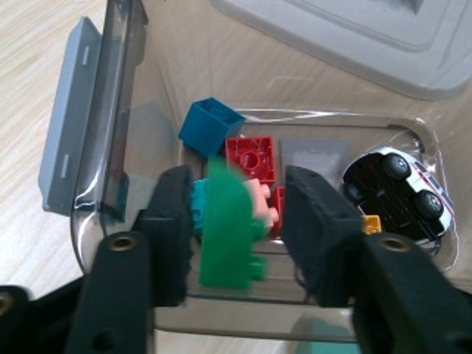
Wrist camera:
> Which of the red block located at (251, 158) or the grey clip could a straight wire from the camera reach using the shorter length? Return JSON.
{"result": "the grey clip"}
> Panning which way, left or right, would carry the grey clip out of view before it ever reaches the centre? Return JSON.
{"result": "right"}
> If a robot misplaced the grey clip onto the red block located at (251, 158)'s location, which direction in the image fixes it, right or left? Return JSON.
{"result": "left"}
